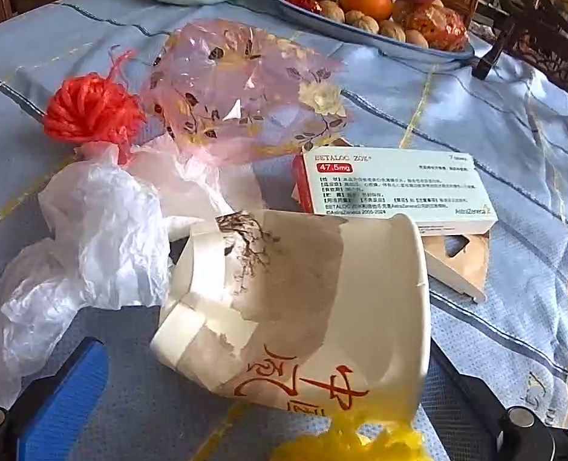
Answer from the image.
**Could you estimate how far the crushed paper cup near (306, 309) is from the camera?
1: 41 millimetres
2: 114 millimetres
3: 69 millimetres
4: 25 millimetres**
2: 114 millimetres

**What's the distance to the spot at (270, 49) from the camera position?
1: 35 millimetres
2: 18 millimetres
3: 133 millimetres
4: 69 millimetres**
3: 133 millimetres

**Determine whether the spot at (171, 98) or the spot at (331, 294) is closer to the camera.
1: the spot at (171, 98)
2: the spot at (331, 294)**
2: the spot at (331, 294)

